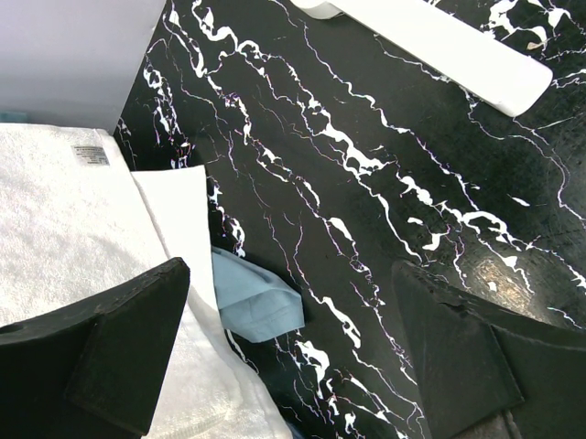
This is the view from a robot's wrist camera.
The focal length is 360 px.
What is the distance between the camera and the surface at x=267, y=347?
That's 37.5 cm.
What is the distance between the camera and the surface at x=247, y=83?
That's 35.1 cm.
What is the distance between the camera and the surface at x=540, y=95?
That's 21.3 cm.
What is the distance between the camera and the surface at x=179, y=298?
That's 14.0 cm.
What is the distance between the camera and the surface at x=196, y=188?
That's 39.9 cm.
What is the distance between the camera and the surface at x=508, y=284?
That's 23.5 cm.
